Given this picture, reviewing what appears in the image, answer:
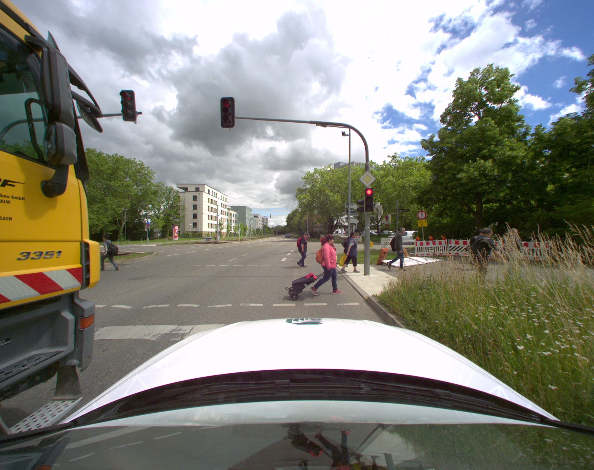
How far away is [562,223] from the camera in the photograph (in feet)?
40.3

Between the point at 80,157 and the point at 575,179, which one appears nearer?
the point at 80,157

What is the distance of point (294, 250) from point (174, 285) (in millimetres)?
13673

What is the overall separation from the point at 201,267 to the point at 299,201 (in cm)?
3609

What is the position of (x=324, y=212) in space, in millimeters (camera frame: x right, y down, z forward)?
(4975, -4547, 48070)

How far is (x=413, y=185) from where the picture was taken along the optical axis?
1889 centimetres

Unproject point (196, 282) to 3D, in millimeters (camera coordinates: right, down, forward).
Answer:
(-3500, 1601, 7417)

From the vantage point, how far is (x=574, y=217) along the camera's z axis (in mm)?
10893

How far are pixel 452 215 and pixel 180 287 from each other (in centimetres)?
2103

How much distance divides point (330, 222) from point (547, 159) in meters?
42.6

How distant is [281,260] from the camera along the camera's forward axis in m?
12.8

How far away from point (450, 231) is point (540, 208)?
16.9ft

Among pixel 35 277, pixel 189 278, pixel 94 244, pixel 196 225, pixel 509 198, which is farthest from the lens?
pixel 196 225

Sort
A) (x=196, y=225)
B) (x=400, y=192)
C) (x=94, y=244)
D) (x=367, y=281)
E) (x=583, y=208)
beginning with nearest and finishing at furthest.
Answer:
(x=94, y=244) < (x=367, y=281) < (x=583, y=208) < (x=400, y=192) < (x=196, y=225)

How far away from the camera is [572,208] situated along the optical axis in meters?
10.3

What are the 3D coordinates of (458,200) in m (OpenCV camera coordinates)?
(9.98, -2.06, 14.08)

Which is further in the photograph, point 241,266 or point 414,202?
point 414,202

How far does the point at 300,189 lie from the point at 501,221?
3240 cm

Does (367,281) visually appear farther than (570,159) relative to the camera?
No

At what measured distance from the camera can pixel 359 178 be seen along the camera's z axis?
24.8ft

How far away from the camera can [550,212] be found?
12057 millimetres

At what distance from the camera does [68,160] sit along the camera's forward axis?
1405 mm

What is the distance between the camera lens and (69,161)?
1414mm
